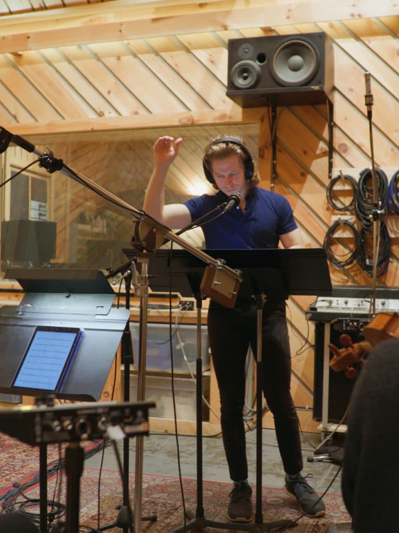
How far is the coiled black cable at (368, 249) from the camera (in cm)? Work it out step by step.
Edge pixels: (381, 221), (379, 277)
True size ≈ 36.1 cm
Apparent size = √((381 − 379)² + (277 − 221)²) = 56 px
Focal length ≈ 670 px
Depth = focal length × true size / apparent size = 670 × 36.1 / 56 = 431.9 cm
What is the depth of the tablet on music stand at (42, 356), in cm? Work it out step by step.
Edge pixels: (61, 327), (34, 391)
True size ≈ 21.8 cm
Apparent size = √((61 − 34)² + (391 − 327)²) = 69 px
Depth = focal length × true size / apparent size = 670 × 21.8 / 69 = 211.7 cm
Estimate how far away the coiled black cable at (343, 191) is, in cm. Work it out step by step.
Edge pixels: (340, 170), (340, 212)
True size ≈ 27.5 cm
Apparent size = 212 − 170 = 42 px
Depth = focal length × true size / apparent size = 670 × 27.5 / 42 = 438.7 cm
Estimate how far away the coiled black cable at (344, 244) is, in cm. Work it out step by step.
Edge pixels: (340, 217), (340, 268)
True size ≈ 33.8 cm
Apparent size = 268 − 217 = 51 px
Depth = focal length × true size / apparent size = 670 × 33.8 / 51 = 444.0 cm
